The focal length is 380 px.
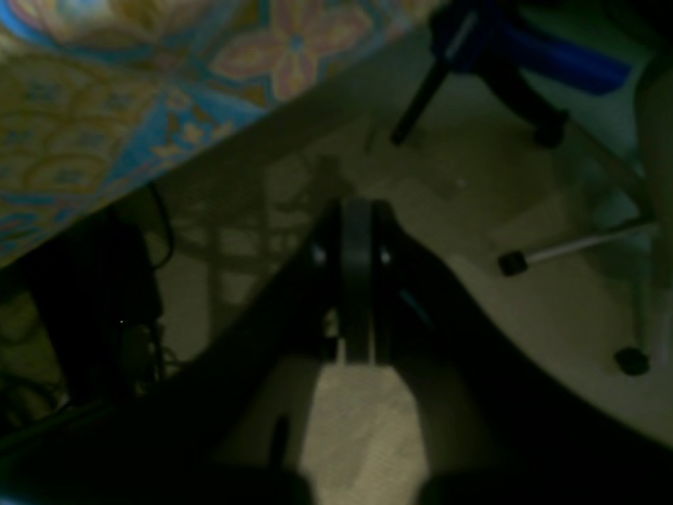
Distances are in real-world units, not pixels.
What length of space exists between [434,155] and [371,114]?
0.153 m

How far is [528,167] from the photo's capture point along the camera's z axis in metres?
0.801

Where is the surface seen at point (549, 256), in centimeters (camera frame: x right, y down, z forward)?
(44.2, 0.8, 76.9)

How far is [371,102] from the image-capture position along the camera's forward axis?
2.551 ft

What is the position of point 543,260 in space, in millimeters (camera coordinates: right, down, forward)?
(430, 17, 768)

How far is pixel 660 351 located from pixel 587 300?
192mm

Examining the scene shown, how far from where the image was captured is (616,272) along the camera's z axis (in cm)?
78.1

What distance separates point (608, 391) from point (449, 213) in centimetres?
48.2

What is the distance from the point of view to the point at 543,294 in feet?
2.481

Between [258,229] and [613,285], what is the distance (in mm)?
741

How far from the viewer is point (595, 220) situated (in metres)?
0.799

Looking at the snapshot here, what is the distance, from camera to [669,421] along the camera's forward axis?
734mm

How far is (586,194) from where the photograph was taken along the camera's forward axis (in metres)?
0.807

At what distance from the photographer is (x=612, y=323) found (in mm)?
760

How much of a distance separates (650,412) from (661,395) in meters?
0.043

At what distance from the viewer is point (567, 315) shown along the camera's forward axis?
0.754 metres

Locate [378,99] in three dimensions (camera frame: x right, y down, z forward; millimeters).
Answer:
(86, -310, 779)

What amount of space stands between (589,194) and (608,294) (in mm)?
221
